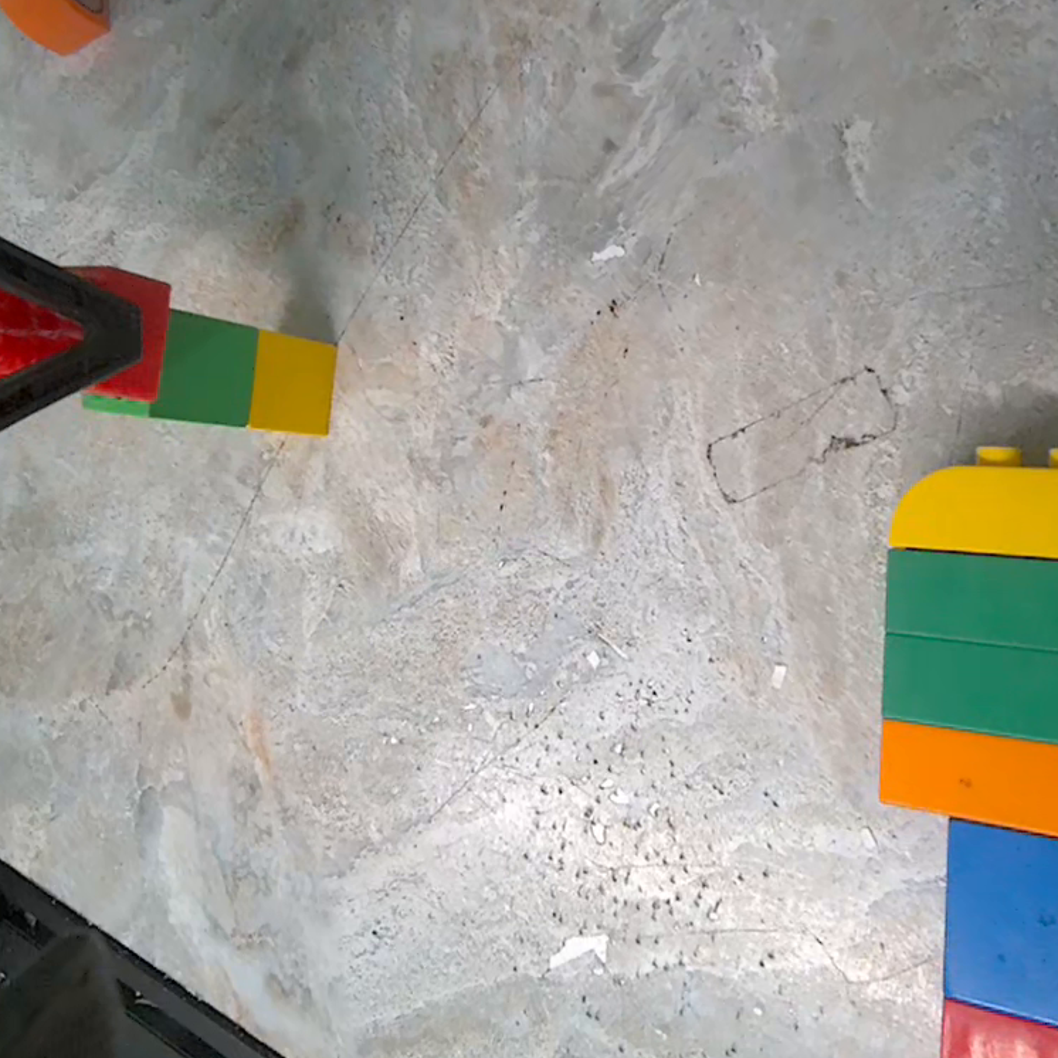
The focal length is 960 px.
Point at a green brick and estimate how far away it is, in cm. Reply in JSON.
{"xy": [989, 688], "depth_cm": 22.4}
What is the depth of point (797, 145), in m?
0.284
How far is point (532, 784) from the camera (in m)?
0.309
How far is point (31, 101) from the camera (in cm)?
44.8
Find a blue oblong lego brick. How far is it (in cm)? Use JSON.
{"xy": [1026, 889], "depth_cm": 21.8}
